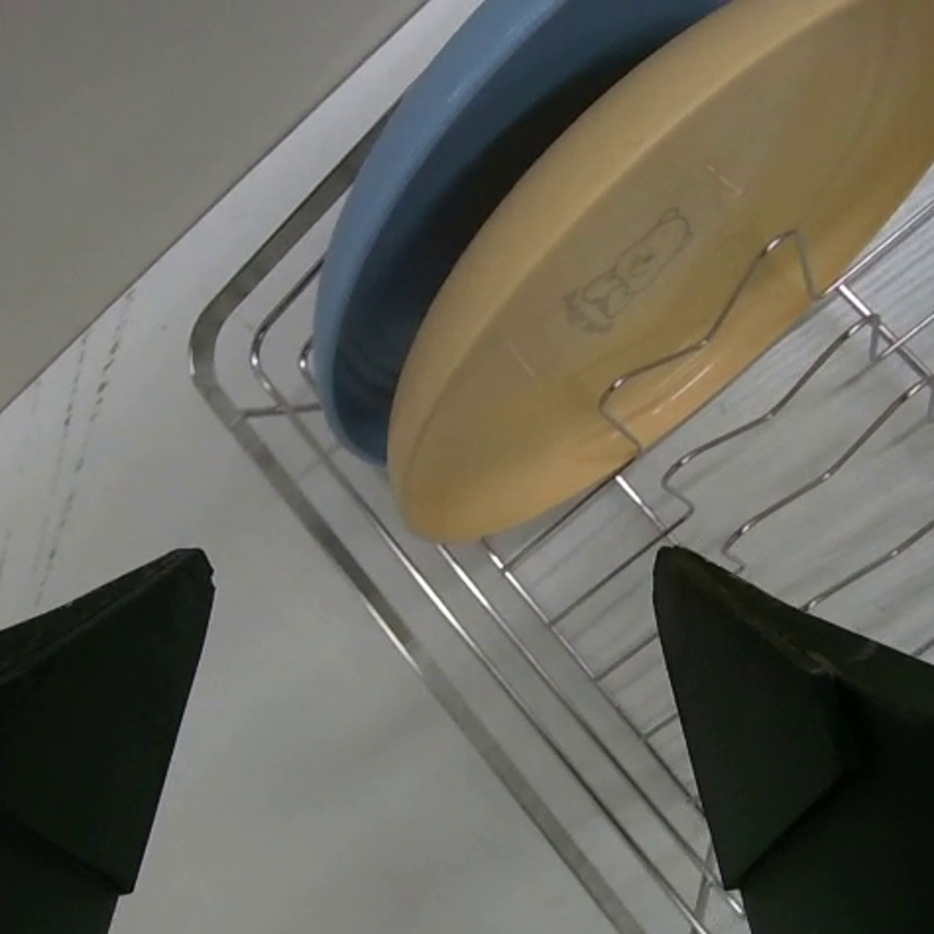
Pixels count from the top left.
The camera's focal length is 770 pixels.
Sweeping your eyes across from the right edge, would the beige plate @ column 789, row 116 be seen after or before the midpoint?
Before.

Is it true that the part of the beige plate @ column 789, row 116 is anywhere but the right half of the image?
No.

